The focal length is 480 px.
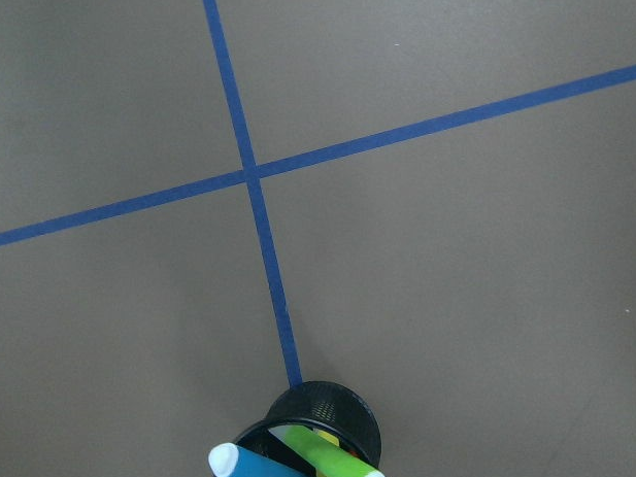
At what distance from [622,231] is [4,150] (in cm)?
45.9

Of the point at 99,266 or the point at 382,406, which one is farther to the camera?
the point at 99,266

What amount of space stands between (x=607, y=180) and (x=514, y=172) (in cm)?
6.0

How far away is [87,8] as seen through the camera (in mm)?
377

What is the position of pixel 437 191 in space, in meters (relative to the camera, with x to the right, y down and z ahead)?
(0.083, -0.033, 0.332)

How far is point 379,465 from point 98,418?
0.20 meters

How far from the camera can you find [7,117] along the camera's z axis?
37.7cm

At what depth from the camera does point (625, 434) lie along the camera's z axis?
30.3cm

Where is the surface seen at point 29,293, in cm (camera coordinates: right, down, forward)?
(-22.0, 4.2, 36.2)

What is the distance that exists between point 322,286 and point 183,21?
230 mm

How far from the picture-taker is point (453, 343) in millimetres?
321

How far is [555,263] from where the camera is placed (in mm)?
318

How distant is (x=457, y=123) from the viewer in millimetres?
334

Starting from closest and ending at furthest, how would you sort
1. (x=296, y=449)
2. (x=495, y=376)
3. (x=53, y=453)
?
(x=296, y=449), (x=495, y=376), (x=53, y=453)

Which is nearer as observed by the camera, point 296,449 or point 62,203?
point 296,449

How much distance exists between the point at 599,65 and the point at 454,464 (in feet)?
0.94

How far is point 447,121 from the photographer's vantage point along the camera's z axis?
335 millimetres

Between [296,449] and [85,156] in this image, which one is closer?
[296,449]

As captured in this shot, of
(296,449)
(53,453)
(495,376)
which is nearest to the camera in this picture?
(296,449)

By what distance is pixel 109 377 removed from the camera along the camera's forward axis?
0.35m

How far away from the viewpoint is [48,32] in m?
0.38

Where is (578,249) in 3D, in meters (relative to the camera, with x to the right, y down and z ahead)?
(0.174, 0.008, 0.317)

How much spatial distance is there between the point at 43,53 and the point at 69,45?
2.3cm
